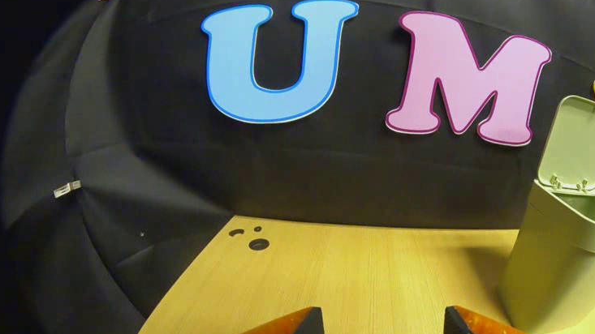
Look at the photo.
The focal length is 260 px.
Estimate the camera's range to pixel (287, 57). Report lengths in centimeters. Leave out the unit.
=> 48.9
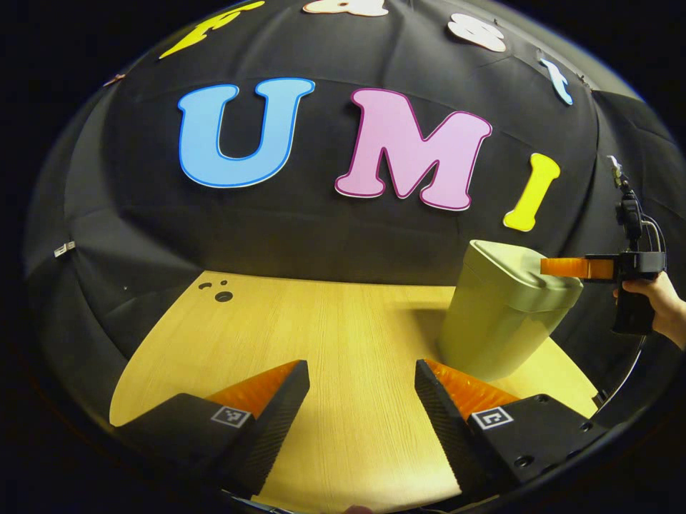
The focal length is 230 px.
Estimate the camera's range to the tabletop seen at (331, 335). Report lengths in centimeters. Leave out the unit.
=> 49.9
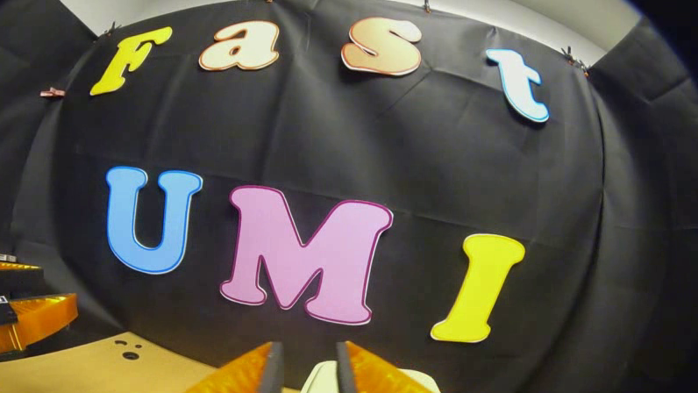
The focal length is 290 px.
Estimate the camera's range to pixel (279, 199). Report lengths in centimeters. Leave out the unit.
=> 58.5
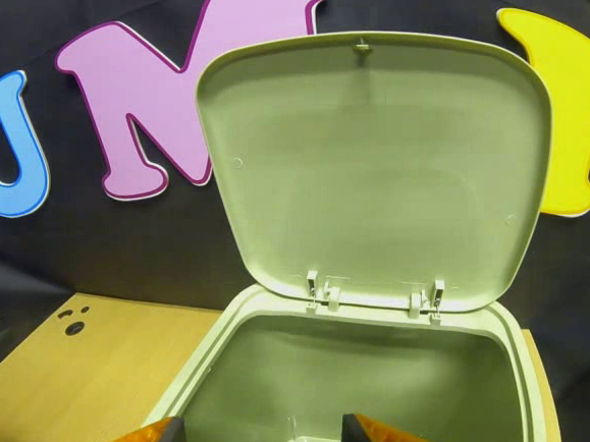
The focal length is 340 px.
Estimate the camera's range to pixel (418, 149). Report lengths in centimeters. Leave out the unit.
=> 16.5
